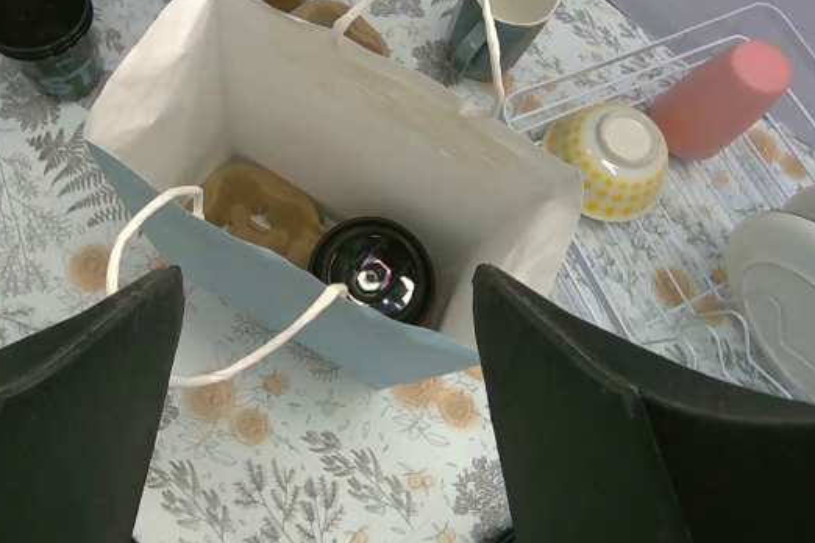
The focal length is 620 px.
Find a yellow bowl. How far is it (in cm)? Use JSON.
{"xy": [609, 141], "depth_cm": 53.8}
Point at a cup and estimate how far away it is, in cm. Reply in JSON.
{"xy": [30, 8], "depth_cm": 52.6}
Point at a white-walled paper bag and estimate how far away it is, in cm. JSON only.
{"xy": [228, 78], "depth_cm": 38.9}
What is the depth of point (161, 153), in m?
0.360
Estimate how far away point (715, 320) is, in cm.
56.7
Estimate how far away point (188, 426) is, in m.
0.486
